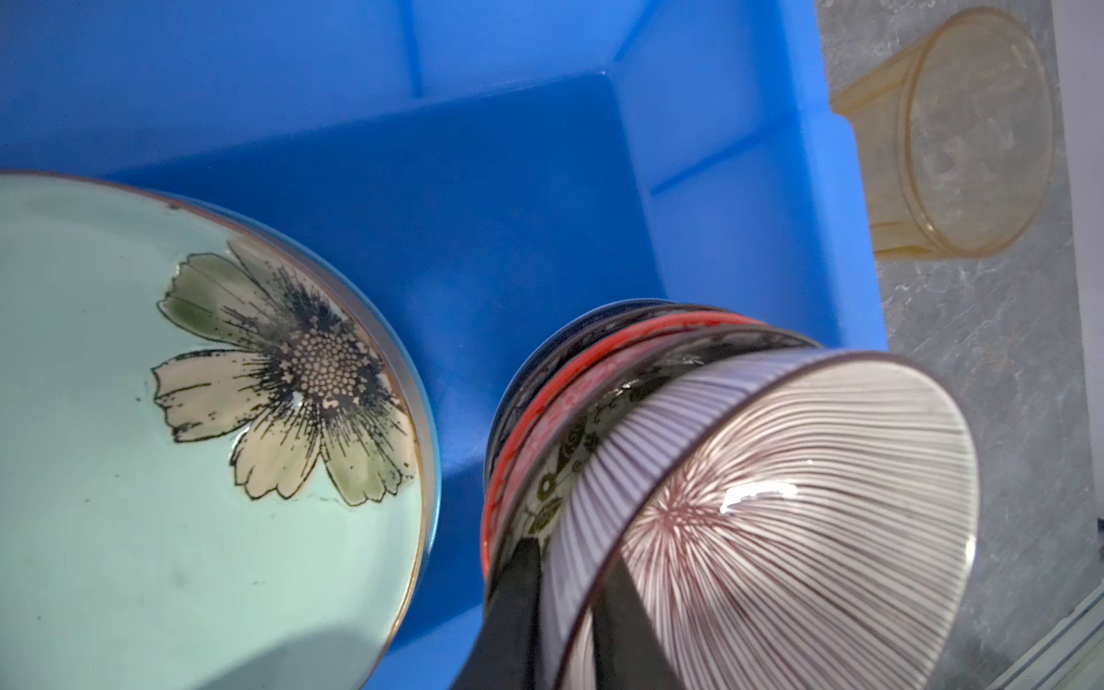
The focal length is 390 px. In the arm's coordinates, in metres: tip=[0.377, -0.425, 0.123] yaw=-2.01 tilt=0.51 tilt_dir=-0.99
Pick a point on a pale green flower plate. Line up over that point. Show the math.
Pale green flower plate: pixel (220, 458)
Where the gripper would land: (497, 442)
Error right in the picture ≈ -0.101 m
Error up in the picture ≈ 0.010 m (measured parallel to the ground, though from here the point appears below the landing spot)
Picture right, in the arm's axes = (cos(yaw), sin(yaw)) = (cos(-2.01), sin(-2.01)) = (-0.425, -0.905)
Picture up, in the arm's axes = (-sin(yaw), cos(yaw)) = (0.905, -0.425)
Move = error right × picture right + error up × picture up = -0.101 × (-0.425, -0.905) + 0.010 × (0.905, -0.425) = (0.052, 0.087) m
Target = tip + move = (0.377, -0.425) + (0.052, 0.087) = (0.429, -0.338) m
Length of the move = √(0.052² + 0.087²) = 0.101 m
Lined up to begin with (within 0.02 m)? 0.101 ≥ 0.02, so no
